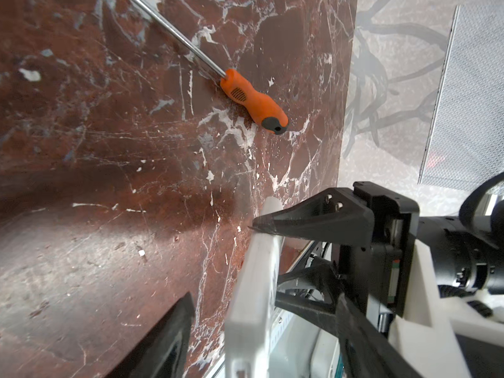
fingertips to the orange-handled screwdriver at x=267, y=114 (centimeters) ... 0.8 to the right, 5.2 up, 17.4 forward
